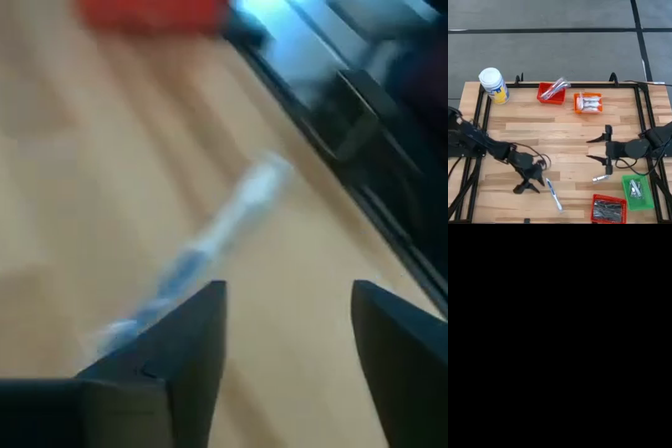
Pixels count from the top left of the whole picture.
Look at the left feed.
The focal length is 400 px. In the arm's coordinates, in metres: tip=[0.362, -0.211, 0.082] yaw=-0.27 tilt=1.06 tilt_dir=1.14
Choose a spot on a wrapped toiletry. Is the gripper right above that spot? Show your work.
Wrapped toiletry: pixel (208, 243)
Spot straight below the gripper: (227, 394)
Offset right in the picture ≈ -0.015 m
Offset up in the picture ≈ 0.074 m
Picture right, in the arm's axes = (cos(yaw), sin(yaw)) = (cos(-0.27), sin(-0.27)) = (0.964, -0.267)
Picture up, in the arm's axes = (-sin(yaw), cos(yaw)) = (0.267, 0.964)
Move = offset right * picture right + offset up * picture up = -0.015 * (0.964, -0.267) + 0.074 * (0.267, 0.964) = (0.005, 0.075) m
New position = tip + move = (0.362, -0.211) + (0.005, 0.075) = (0.367, -0.136) m
Length of the move = sqrt(0.005^2 + 0.075^2) = 0.075 m
Lined up (within 0.02 m)? 0.075 >= 0.02, so no
